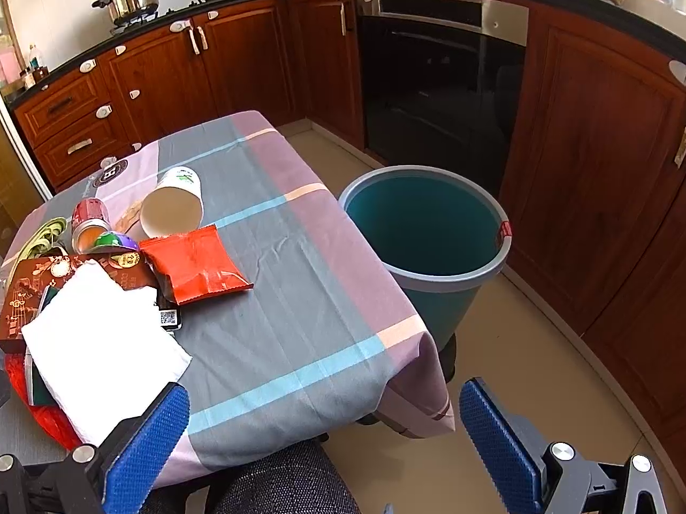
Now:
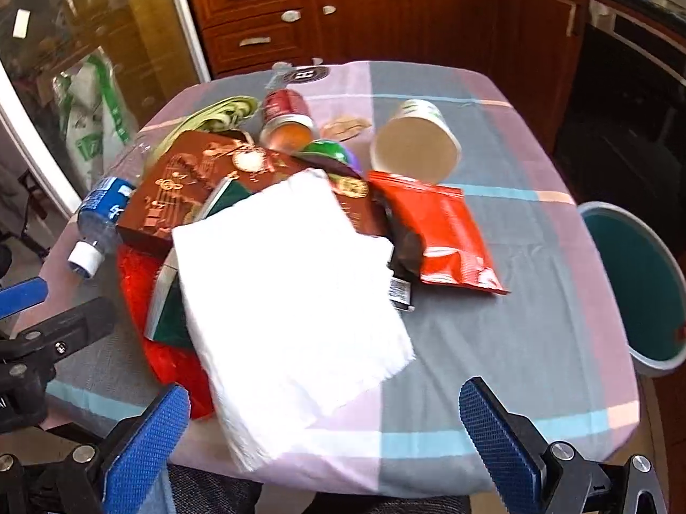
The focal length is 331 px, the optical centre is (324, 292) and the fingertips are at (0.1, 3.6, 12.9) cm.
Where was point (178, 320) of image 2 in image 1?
[42, 386]
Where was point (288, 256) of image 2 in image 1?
[86, 323]
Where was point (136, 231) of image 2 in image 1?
[6, 340]
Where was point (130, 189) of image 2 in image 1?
out of view
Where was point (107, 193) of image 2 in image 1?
out of view
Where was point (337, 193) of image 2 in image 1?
[117, 268]
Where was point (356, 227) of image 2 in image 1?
[128, 288]
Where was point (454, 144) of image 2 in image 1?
[195, 195]
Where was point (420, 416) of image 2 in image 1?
[207, 397]
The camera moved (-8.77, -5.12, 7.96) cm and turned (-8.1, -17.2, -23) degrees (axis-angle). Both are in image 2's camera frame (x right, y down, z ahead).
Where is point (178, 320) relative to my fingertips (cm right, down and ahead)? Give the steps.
Same point in image 1: (42, 386)
Lens distortion: too large to triangulate
Depth by eye ≈ 16.6 cm
Right of the camera ≈ -7.9 cm
Down from the camera ≈ 1.5 cm
Offset = (right, down, depth) - fingertips = (-7.9, 1.5, 16.6) - (0.1, 3.6, 12.9) = (-8.0, -2.1, 3.7) cm
Between the fingers? no
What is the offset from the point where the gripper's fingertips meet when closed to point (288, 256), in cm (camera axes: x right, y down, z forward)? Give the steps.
Same point in image 1: (86, 323)
Lens distortion: too large to triangulate
Depth by eye ≈ 17.0 cm
Right of the camera = (x - centre x) * depth / focal length = (288 - 324) * 17.0 / 331 = -1.8 cm
Down from the camera = (y - centre y) * depth / focal length = (256 - 292) * 17.0 / 331 = -1.8 cm
Offset = (right, down, depth) - fingertips = (-1.8, -1.8, 17.0) - (0.1, 3.6, 12.9) = (-1.9, -5.4, 4.1) cm
Between the fingers? no
